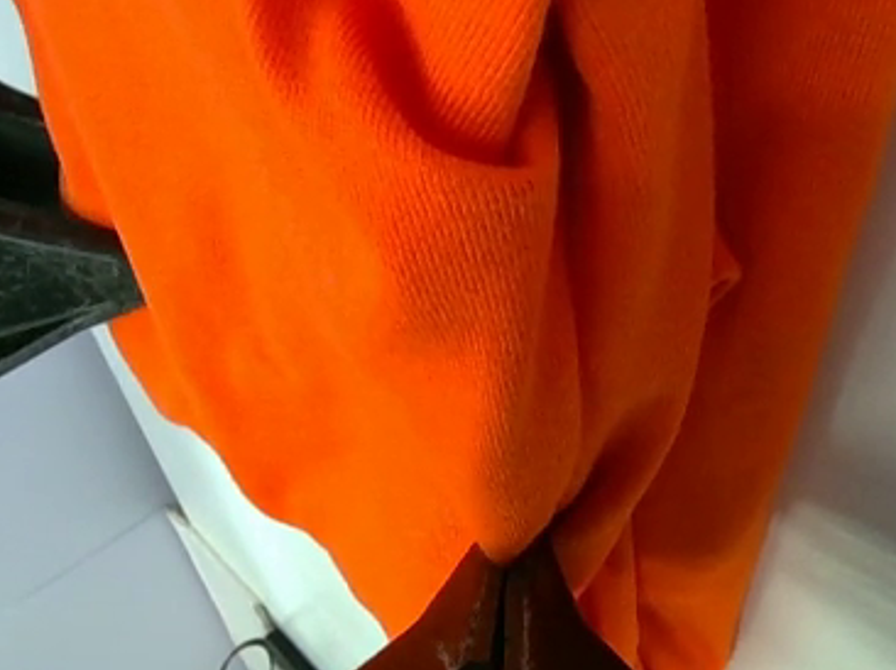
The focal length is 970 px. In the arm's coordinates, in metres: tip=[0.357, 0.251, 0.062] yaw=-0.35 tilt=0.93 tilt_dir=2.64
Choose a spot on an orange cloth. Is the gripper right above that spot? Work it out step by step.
Orange cloth: pixel (476, 143)
Where the gripper would land: (673, 463)
Gap right in the image ≈ 0.010 m (as if seen from straight overhead; perspective puts the point's pixel left of the landing spot)
Gap up in the image ≈ 0.075 m
Image right, in the arm's axes = (cos(yaw), sin(yaw)) = (cos(-0.35), sin(-0.35)) = (0.939, -0.343)
Image up, in the arm's axes = (-sin(yaw), cos(yaw)) = (0.343, 0.939)
Move = gap right * image right + gap up * image up = 0.010 * (0.939, -0.343) + 0.075 * (0.343, 0.939) = (0.035, 0.067) m
New position = tip + move = (0.357, 0.251) + (0.035, 0.067) = (0.392, 0.318) m
Length of the move = sqrt(0.035^2 + 0.067^2) = 0.076 m
Lined up (within 0.02 m)? 0.076 >= 0.02, so no
